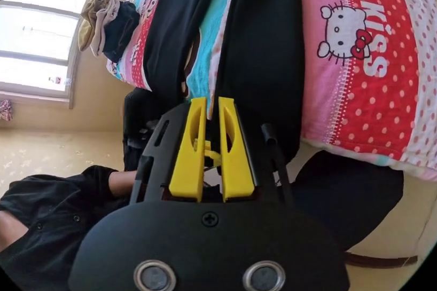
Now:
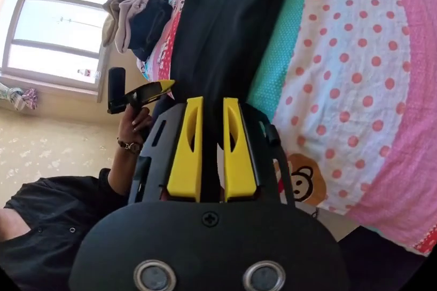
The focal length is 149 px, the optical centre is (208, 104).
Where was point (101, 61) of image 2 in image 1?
[71, 68]
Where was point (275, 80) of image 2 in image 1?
[207, 57]
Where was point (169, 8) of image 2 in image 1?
[137, 16]
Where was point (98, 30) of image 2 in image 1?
[66, 39]
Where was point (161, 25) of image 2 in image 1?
[130, 30]
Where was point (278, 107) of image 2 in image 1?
[209, 69]
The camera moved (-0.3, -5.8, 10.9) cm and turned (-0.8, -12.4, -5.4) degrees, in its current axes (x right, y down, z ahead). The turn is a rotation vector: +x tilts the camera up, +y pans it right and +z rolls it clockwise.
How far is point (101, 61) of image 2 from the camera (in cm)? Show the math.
In image 1: (71, 68)
Lens distortion: too large to triangulate
Estimated depth ≈ 109.0 cm
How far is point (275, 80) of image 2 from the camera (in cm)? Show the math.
In image 1: (207, 57)
Lens distortion: too large to triangulate
Estimated depth ≈ 12.5 cm
